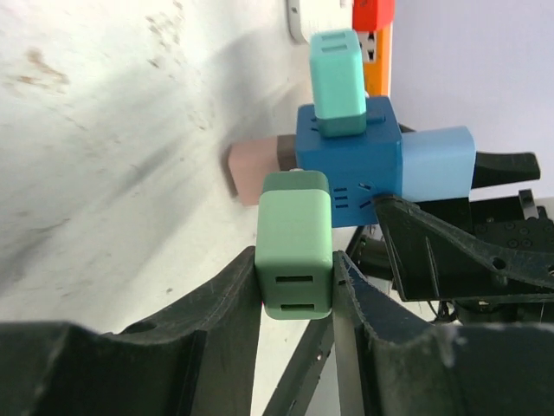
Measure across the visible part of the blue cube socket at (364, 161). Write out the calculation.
True span ≈ 5.3 cm
Opposite edges: (304, 168), (401, 157)
Span in the image = √((401 − 304)² + (168 − 157)²) = 98 px
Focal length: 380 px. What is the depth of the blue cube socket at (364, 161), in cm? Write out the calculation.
Depth = focal length × true span / span in the image = 380 × 5.3 / 98 = 20.6 cm
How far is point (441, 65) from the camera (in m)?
0.68
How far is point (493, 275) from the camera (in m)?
0.22
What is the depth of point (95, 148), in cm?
15.9
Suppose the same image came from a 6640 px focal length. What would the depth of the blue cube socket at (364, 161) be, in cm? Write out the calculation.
Depth = focal length × true span / span in the image = 6640 × 5.3 / 98 = 359.1 cm
